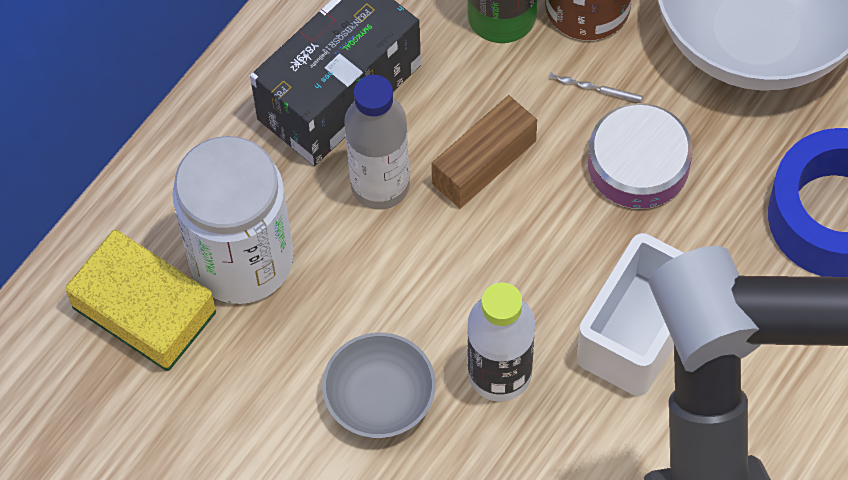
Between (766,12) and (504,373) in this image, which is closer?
(504,373)

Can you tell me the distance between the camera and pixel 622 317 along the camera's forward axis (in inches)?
74.69

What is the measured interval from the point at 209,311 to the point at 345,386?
0.127 meters

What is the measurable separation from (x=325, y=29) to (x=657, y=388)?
0.401 m

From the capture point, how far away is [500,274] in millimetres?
1919

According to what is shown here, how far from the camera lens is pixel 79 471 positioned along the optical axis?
185.1 centimetres

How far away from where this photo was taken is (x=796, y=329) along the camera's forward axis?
152.4 centimetres

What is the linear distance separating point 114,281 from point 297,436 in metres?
0.193

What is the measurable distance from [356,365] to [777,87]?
16.33 inches

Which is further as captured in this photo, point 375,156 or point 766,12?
point 766,12

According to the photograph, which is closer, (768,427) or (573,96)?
(768,427)

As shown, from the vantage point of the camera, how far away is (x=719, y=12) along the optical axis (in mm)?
2019

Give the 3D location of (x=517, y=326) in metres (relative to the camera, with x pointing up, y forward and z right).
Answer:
(-0.065, 1.772, 0.071)

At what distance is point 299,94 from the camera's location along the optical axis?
1907mm

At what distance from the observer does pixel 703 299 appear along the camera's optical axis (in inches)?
60.14

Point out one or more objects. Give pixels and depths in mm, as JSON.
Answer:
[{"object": "bottle", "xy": [500, 343], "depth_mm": 1777}]

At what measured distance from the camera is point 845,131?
1.917 metres

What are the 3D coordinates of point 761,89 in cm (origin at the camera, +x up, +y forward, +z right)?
(12.4, 193.6, 27.8)
